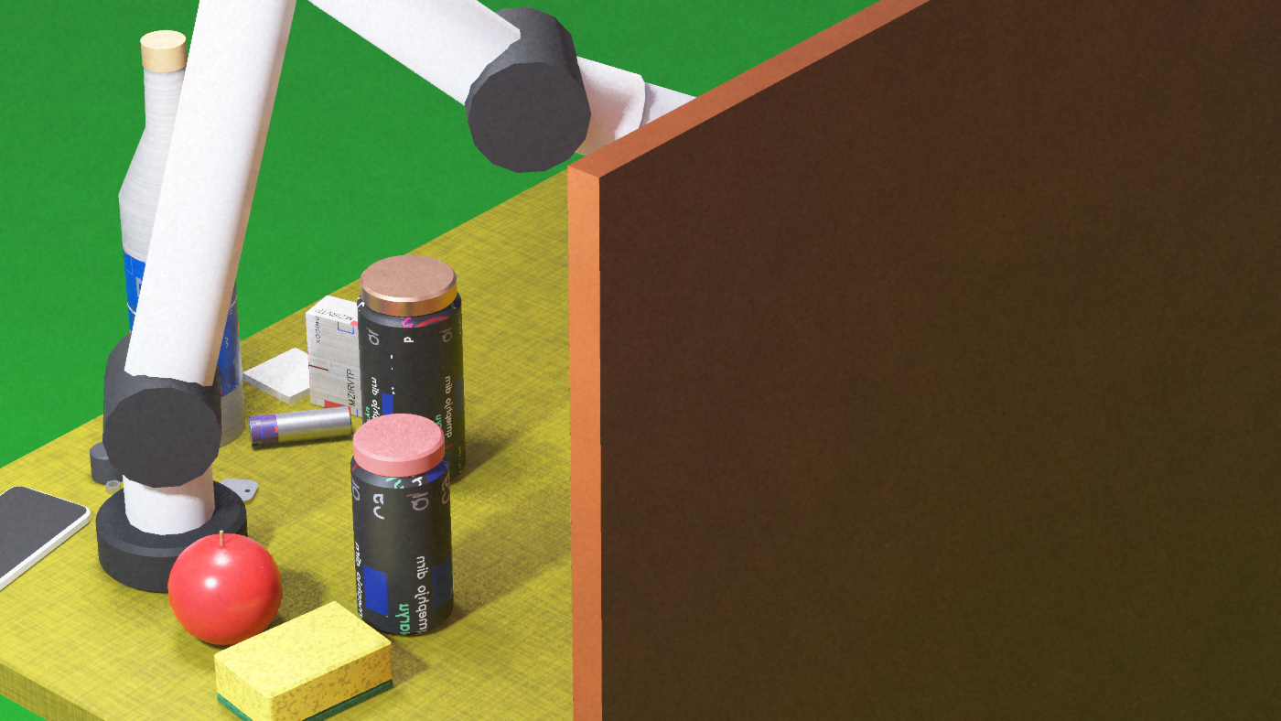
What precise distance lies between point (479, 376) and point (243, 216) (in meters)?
0.38

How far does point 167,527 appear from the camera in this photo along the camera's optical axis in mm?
2266

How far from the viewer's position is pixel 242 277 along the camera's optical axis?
402.5 cm

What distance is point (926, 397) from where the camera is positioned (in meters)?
1.98

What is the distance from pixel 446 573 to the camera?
221.8 centimetres

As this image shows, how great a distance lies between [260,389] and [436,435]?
0.35 m

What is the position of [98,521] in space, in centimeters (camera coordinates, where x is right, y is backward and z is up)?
(-35.9, -228.6, -10.7)

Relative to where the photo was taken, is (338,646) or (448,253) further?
(448,253)

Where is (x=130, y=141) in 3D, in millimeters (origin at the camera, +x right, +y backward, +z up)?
(-641, -4336, 275)

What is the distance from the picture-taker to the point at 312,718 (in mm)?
2141

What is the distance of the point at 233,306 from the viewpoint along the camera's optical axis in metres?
2.40

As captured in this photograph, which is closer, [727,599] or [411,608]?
[727,599]

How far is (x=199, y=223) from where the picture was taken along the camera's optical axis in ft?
7.08

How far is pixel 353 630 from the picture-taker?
7.117ft

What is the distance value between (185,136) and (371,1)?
15.1cm

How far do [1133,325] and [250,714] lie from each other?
0.60 metres
